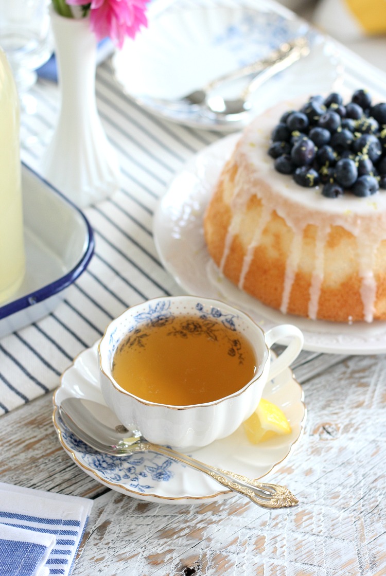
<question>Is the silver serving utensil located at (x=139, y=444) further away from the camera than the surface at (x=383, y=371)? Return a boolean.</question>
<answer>False</answer>
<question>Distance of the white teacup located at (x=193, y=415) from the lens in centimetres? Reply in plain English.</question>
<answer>Approximately 55.2cm.</answer>
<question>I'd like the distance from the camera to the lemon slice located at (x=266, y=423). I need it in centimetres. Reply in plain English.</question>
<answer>Approximately 58.7cm.</answer>
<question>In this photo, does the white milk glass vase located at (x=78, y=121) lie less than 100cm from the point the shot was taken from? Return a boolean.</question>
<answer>True</answer>
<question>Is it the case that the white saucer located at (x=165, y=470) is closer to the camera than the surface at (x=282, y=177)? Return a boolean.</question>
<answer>True</answer>
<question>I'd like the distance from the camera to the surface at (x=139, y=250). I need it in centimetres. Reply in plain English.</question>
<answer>Depth: 77.2cm.</answer>
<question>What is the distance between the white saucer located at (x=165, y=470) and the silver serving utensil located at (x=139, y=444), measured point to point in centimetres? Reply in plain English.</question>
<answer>My estimate is 2.1cm.</answer>
